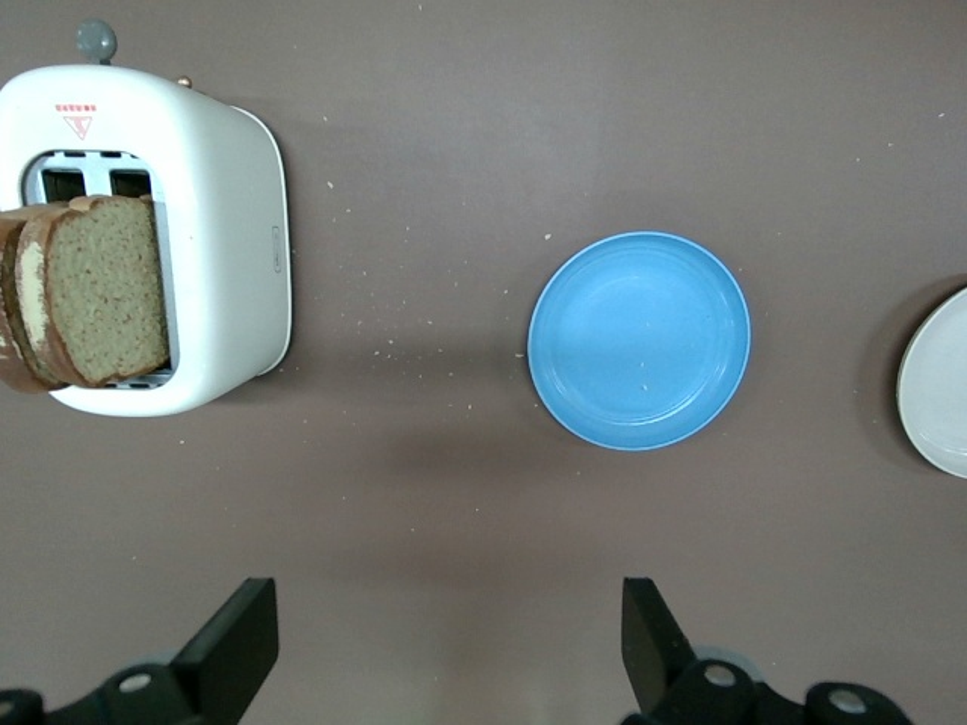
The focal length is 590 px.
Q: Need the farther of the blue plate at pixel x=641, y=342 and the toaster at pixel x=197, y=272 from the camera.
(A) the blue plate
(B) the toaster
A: (A)
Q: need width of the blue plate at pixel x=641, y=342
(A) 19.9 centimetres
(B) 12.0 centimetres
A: (A)
